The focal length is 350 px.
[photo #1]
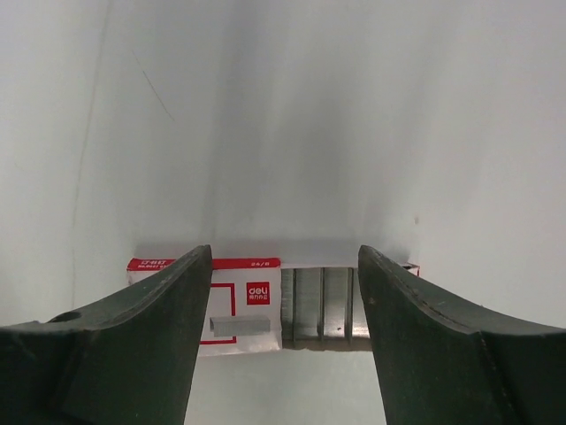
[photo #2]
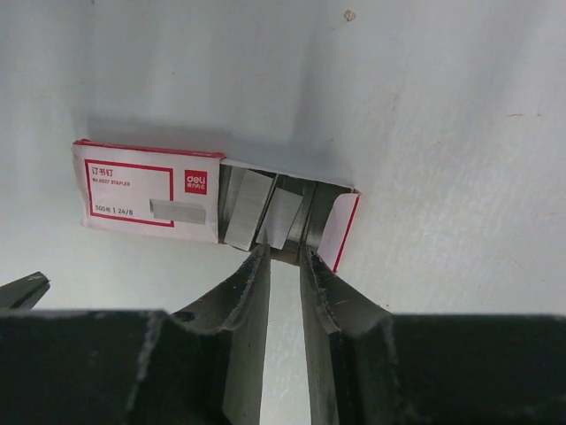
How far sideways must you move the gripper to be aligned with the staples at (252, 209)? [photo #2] 1.4 centimeters to the left
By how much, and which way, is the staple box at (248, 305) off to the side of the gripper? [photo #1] 1.7 centimeters to the left
